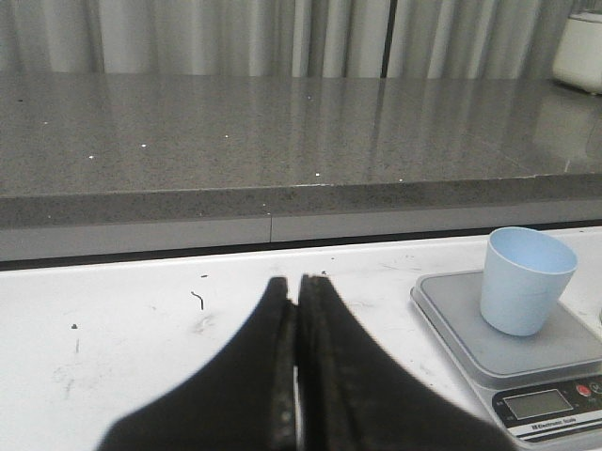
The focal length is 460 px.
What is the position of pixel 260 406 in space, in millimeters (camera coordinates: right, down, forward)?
(-6, 28, 64)

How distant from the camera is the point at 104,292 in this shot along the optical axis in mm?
525

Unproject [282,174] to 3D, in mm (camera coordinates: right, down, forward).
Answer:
(-25, -40, 611)

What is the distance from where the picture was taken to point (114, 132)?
714 millimetres

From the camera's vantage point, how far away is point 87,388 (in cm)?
40.9

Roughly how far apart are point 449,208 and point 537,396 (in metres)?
0.302

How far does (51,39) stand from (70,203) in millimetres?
675

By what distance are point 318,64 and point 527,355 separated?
929 mm

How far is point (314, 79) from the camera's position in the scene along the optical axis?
1.144m

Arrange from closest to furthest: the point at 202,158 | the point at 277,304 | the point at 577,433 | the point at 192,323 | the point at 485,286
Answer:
the point at 277,304 < the point at 577,433 < the point at 485,286 < the point at 192,323 < the point at 202,158

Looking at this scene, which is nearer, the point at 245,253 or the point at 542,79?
the point at 245,253

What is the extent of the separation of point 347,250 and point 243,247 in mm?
143

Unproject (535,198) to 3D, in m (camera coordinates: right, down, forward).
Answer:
(0.338, -0.009, 0.672)

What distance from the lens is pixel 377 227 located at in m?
0.647

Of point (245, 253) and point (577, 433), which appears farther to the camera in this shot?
point (245, 253)

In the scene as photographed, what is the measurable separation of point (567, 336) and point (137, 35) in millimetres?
1035

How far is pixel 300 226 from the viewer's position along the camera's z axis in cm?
61.9

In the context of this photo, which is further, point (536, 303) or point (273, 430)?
point (536, 303)

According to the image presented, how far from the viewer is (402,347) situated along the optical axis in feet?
1.550

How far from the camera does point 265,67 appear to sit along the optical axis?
115.2cm

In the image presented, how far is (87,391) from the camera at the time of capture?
0.407m

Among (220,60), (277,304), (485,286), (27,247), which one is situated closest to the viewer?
(277,304)

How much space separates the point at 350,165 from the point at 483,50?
800mm
